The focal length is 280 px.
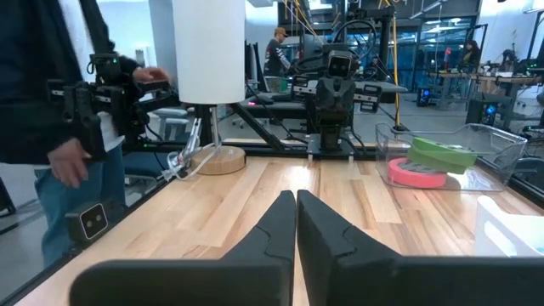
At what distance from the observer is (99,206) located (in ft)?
1.382

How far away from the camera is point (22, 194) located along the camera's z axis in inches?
98.87

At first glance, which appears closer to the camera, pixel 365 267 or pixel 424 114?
pixel 365 267

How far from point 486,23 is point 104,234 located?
6.169 m

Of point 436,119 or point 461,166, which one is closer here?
point 461,166

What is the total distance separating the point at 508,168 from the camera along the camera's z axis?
21.07 inches

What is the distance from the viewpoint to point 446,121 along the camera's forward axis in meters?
4.548

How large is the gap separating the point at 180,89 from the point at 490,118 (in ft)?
17.635

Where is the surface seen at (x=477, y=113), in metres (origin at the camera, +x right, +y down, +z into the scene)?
(3.454, -0.688, 4.539)

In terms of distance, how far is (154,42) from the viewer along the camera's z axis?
15.674 ft

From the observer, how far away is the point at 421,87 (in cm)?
512.8

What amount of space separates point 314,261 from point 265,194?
1.598ft

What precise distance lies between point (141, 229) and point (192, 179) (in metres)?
0.205

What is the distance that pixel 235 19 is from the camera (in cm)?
58.3

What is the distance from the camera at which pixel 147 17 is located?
463.7cm

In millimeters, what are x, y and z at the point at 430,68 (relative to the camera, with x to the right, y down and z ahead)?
(2948, -1583, 5010)

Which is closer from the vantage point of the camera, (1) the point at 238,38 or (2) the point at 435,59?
(1) the point at 238,38
